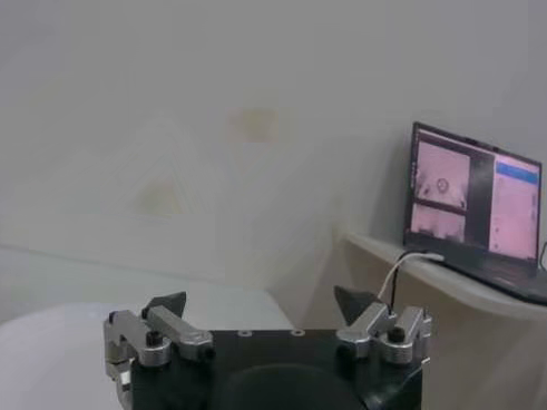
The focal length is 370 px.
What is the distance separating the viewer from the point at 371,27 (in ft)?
2.443

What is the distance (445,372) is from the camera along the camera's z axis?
87.1 centimetres

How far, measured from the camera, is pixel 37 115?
58.9 centimetres

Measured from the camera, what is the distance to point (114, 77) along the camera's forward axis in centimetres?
61.2

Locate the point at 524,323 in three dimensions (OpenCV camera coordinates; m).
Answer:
(0.605, 0.288, 0.924)

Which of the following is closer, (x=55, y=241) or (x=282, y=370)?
(x=282, y=370)

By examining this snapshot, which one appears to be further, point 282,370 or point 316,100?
point 316,100

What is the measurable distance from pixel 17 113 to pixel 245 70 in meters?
0.401

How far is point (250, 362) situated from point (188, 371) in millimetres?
24

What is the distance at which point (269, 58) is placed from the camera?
68.9cm

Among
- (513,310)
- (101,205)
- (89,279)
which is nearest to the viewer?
(513,310)

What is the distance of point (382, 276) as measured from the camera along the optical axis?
790mm

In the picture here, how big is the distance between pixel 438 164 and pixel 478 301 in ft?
1.275

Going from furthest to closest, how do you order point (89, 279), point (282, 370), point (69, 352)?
point (89, 279) → point (69, 352) → point (282, 370)

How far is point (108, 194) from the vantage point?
0.634m

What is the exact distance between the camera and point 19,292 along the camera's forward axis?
0.468m

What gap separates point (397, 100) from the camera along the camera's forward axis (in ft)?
2.581

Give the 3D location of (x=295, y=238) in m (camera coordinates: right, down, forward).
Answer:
(0.044, 0.070, 0.761)

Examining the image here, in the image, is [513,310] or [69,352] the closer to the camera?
[69,352]

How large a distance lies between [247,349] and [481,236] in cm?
78.0

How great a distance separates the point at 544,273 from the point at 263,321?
0.574 metres

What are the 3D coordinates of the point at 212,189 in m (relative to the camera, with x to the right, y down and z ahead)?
(-0.117, -0.028, 0.692)

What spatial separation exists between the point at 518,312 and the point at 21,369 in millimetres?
557
